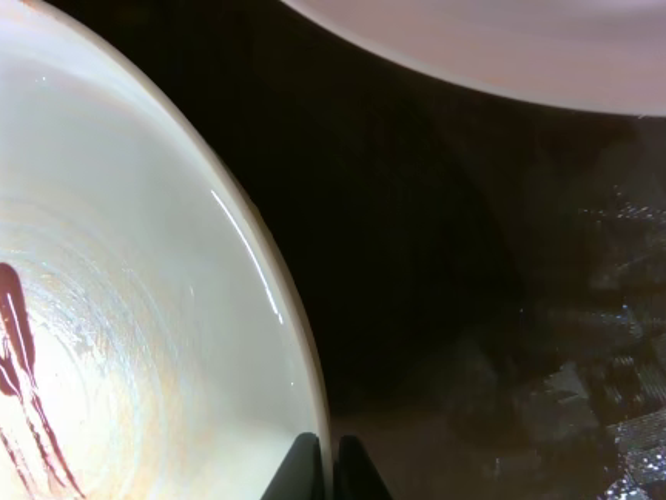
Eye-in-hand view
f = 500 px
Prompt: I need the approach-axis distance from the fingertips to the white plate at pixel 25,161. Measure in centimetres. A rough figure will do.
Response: about 5 centimetres

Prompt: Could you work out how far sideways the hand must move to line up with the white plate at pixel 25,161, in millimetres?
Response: left: 71 millimetres

